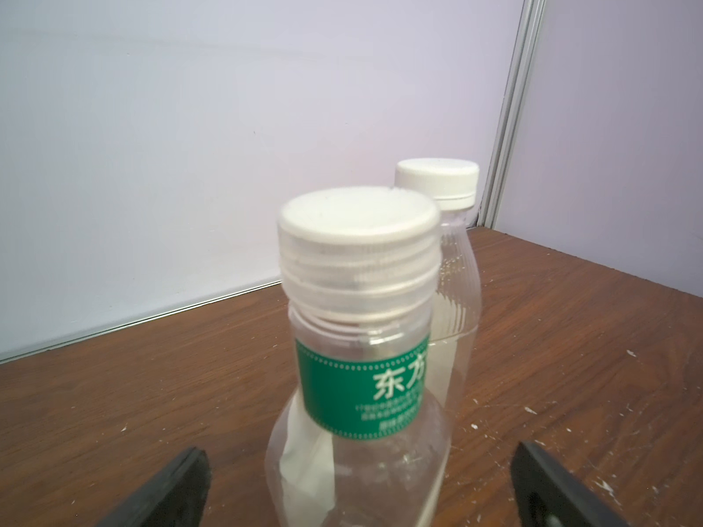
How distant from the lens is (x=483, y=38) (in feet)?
1.856

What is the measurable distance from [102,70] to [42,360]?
11.81 inches

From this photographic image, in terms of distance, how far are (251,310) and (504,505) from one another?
33.0cm

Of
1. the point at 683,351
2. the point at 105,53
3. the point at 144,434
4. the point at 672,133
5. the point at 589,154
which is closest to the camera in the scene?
the point at 144,434

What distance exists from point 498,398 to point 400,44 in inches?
19.08

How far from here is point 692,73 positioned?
44.2 centimetres

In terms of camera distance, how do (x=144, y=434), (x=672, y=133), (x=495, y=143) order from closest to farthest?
(x=144, y=434)
(x=672, y=133)
(x=495, y=143)

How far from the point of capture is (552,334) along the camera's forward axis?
357mm

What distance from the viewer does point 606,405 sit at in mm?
269

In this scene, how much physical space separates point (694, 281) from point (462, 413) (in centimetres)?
48.9

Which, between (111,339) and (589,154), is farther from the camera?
(589,154)

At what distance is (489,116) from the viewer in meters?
0.642

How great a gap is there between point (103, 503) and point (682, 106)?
31.12 inches

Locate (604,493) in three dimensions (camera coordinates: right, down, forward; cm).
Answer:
(18.0, 15.3, 20.1)

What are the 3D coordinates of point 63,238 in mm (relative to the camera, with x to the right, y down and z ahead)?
(-329, -27, 333)

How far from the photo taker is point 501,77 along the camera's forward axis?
62.1 centimetres

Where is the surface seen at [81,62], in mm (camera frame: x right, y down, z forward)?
(-267, -185, 301)

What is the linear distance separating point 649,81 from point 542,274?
12.06 inches

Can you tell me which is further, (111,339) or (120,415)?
(111,339)

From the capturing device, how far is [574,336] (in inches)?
13.97

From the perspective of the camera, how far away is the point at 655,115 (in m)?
0.477

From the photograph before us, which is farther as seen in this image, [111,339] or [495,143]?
[495,143]

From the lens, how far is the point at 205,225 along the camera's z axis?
1.347 feet
